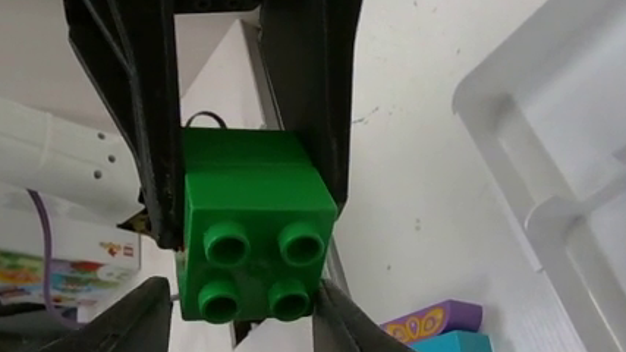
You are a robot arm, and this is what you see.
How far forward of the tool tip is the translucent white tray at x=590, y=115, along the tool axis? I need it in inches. 7.0 in from the fingertips.
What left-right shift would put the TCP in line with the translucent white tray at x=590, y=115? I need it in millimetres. Around 194 mm to the right.
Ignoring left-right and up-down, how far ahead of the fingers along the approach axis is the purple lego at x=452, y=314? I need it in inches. 3.8 in ahead.
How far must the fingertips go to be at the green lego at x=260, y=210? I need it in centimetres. Around 3.7 cm, I'd say.
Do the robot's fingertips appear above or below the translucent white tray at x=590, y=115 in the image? The robot's fingertips appear below the translucent white tray at x=590, y=115 in the image.
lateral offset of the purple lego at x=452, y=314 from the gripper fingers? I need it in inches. 4.7 in to the right to line up with the purple lego at x=452, y=314.
